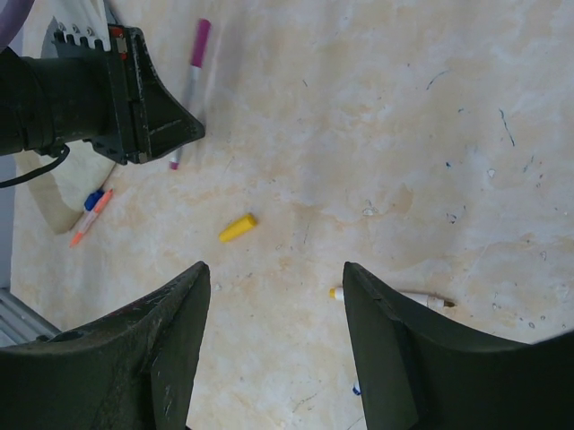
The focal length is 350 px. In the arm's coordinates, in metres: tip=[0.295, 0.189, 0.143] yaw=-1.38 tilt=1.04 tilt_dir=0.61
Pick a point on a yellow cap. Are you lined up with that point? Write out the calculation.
Yellow cap: at (244, 224)
Where the gripper would land if it went straight down: (379, 250)
Offset right in the picture ≈ -0.120 m
Offset up in the picture ≈ 0.019 m
Picture right, in the arm's axes = (cos(yaw), sin(yaw)) = (cos(-1.38), sin(-1.38)) = (0.190, -0.982)
Picture up, in the arm's axes = (-sin(yaw), cos(yaw)) = (0.982, 0.190)
Move = offset right * picture right + offset up * picture up = -0.120 * (0.190, -0.982) + 0.019 * (0.982, 0.190) = (-0.004, 0.121) m
New position = tip + move = (0.295, 0.189) + (-0.004, 0.121) = (0.291, 0.310) m
Distance to move = sqrt((-0.004)^2 + 0.121^2) = 0.121 m
Lined up (within 0.02 m)? 0.121 >= 0.02, so no
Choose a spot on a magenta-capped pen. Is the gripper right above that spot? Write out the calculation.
Magenta-capped pen: at (204, 26)
Where the gripper would land if it went straight down: (379, 250)
Offset right in the picture ≈ -0.169 m
Offset up in the picture ≈ 0.214 m
Picture right, in the arm's axes = (cos(yaw), sin(yaw)) = (cos(-1.38), sin(-1.38)) = (0.190, -0.982)
Picture up, in the arm's axes = (-sin(yaw), cos(yaw)) = (0.982, 0.190)
Move = offset right * picture right + offset up * picture up = -0.169 * (0.190, -0.982) + 0.214 * (0.982, 0.190) = (0.178, 0.207) m
New position = tip + move = (0.295, 0.189) + (0.178, 0.207) = (0.473, 0.396) m
Distance to move = sqrt(0.178^2 + 0.207^2) = 0.273 m
Lined up (within 0.02 m)? 0.273 >= 0.02, so no
